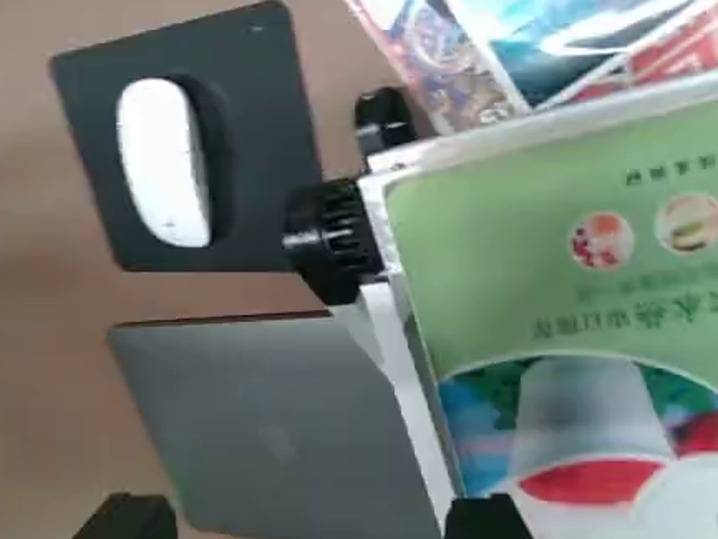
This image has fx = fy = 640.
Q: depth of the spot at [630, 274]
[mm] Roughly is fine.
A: roughly 175 millimetres
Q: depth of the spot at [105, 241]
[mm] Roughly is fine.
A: roughly 504 millimetres
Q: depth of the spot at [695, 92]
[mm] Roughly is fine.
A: roughly 173 millimetres
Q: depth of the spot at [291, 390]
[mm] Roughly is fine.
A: roughly 462 millimetres
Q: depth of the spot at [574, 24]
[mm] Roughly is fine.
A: roughly 273 millimetres
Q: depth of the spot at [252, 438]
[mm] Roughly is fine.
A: roughly 502 millimetres
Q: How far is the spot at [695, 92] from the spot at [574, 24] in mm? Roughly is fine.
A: roughly 113 millimetres
